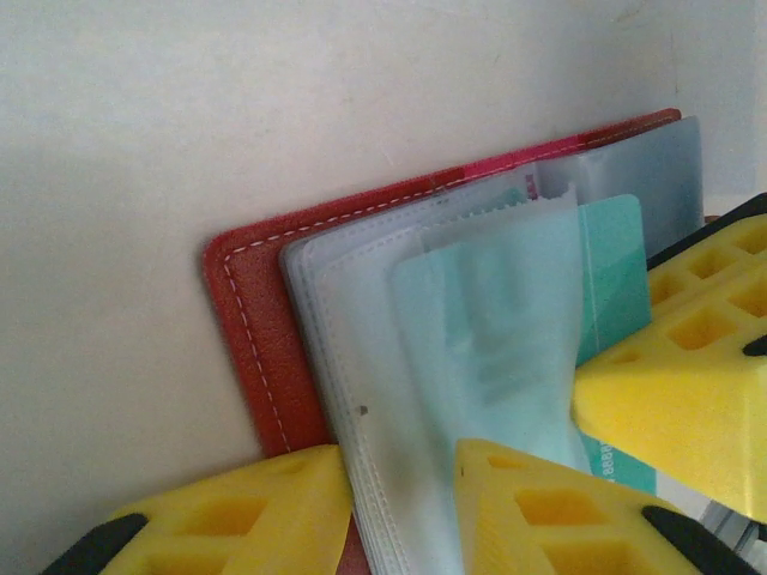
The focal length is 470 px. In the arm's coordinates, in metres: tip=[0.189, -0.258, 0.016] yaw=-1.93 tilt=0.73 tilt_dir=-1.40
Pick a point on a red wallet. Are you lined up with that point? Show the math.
Red wallet: pixel (241, 260)
Going straight down, the gripper lands at: (392, 462)
Gap right in the image ≈ -0.028 m
Gap up in the image ≈ 0.042 m
Image right, in the arm's axes = (cos(yaw), sin(yaw)) = (cos(-1.93), sin(-1.93)) = (-0.352, -0.936)
Image up, in the arm's axes = (-sin(yaw), cos(yaw)) = (0.936, -0.352)
Move = gap right · image right + gap up · image up = -0.028 · (-0.352, -0.936) + 0.042 · (0.936, -0.352) = (0.049, 0.011) m
Target = tip + move = (0.189, -0.258) + (0.049, 0.011) = (0.238, -0.247) m
Distance to move = √(0.049² + 0.011²) = 0.050 m
Lined up (within 0.02 m)? 0.050 ≥ 0.02, so no
